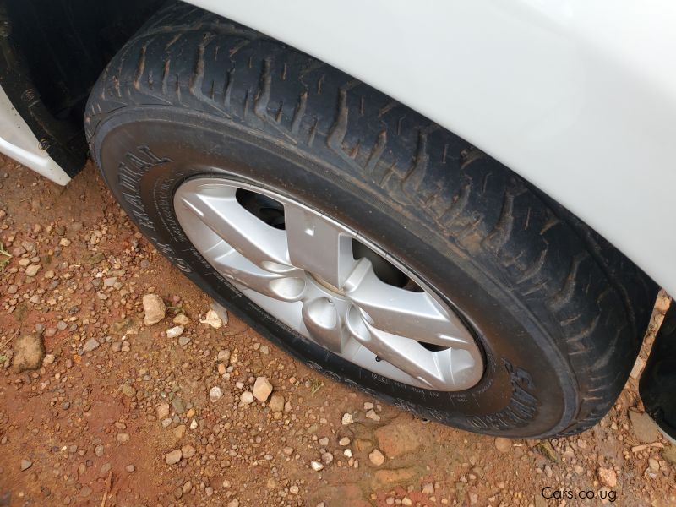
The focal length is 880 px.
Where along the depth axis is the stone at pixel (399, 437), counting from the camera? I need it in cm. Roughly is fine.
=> 132
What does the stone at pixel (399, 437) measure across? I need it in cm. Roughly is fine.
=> 6
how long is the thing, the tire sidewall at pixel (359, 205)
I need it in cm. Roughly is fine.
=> 62
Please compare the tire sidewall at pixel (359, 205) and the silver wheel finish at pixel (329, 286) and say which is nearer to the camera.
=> tire sidewall
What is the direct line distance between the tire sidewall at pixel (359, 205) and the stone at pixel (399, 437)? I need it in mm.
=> 515
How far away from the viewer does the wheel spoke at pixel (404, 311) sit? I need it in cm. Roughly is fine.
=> 107
